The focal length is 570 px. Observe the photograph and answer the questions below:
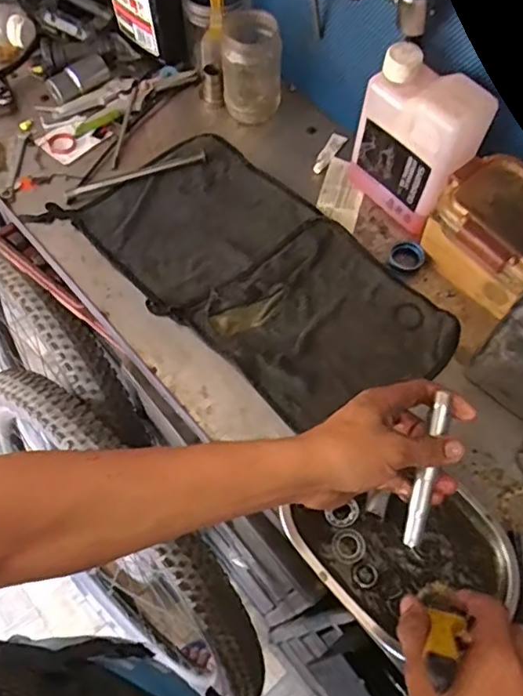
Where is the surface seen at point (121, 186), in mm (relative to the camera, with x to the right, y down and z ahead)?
(-173, -199, 710)

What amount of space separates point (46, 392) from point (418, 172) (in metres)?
0.568

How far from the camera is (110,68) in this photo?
0.781m

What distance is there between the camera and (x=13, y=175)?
2.312 ft

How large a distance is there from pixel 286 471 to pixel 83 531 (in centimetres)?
13.7

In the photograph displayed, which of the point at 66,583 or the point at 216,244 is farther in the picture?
the point at 66,583

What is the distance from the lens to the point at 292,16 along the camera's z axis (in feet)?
2.293

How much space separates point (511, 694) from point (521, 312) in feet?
0.937

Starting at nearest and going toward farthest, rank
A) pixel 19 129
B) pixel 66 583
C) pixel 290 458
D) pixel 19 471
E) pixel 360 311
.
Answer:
pixel 19 471 → pixel 290 458 → pixel 360 311 → pixel 19 129 → pixel 66 583

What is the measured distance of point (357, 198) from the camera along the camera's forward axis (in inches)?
27.93

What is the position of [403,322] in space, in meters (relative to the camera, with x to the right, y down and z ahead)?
(0.157, -0.028, 0.636)

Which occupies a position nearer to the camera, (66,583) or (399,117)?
(399,117)

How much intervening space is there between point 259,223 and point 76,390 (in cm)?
34.9

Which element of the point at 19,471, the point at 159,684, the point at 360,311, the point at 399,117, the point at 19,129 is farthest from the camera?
the point at 19,129

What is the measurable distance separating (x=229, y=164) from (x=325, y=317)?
242 mm

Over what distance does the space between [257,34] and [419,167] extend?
0.271 meters

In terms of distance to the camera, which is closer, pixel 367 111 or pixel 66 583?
pixel 367 111

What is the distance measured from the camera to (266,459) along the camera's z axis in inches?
15.52

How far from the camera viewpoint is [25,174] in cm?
70.9

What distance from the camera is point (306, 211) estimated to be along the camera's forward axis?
69.1cm

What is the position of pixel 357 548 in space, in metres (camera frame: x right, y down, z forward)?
(0.086, 0.180, 0.518)

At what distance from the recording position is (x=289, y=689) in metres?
1.179

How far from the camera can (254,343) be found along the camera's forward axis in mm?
617
